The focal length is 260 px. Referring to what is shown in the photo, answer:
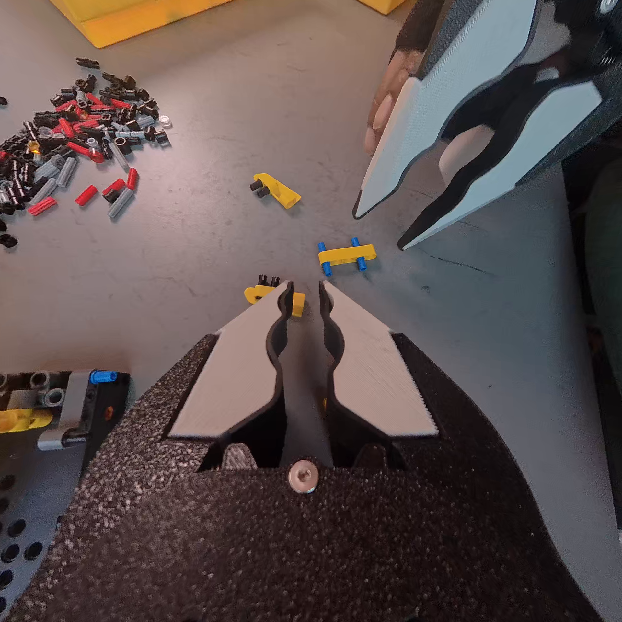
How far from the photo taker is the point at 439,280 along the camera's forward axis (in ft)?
0.60

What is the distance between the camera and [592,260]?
0.578 ft

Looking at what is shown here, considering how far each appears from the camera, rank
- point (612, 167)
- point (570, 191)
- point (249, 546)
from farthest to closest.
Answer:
point (570, 191) → point (612, 167) → point (249, 546)

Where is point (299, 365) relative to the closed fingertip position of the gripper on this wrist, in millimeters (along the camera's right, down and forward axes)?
(-7, 47, 4)

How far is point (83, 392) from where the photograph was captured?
11.3cm

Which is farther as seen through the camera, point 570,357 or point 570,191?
point 570,191

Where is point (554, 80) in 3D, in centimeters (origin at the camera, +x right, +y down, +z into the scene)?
(10.8, -10.2, 11.5)

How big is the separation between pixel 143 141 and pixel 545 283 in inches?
12.48

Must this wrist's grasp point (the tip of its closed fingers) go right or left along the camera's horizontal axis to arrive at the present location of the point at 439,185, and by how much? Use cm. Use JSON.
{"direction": "right", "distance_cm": 10.4}

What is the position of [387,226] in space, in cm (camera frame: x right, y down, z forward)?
(5.7, -6.3, 19.4)

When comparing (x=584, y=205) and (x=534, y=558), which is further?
(x=584, y=205)

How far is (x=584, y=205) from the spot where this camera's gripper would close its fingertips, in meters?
0.24

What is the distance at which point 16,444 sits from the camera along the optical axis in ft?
0.36

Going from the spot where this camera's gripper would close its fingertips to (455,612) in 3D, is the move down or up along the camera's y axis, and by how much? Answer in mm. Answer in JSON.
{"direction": "down", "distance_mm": 58}

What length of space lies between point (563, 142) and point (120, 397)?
0.25 metres

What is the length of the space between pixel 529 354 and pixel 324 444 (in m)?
0.14

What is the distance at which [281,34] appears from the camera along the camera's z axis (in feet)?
0.83

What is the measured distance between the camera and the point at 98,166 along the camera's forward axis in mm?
188

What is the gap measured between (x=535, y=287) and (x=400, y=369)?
173 millimetres

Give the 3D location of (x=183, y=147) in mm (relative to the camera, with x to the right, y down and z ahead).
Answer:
(-98, -126, 201)

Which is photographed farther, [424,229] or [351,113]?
[351,113]

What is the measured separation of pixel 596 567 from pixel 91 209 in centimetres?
36.3

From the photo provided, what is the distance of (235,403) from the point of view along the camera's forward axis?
71mm

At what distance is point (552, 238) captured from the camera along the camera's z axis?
0.665 feet

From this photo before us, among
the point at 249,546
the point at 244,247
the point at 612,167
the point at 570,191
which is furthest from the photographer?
the point at 570,191

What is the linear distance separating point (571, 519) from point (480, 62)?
228mm

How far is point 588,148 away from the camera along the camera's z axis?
0.24 meters
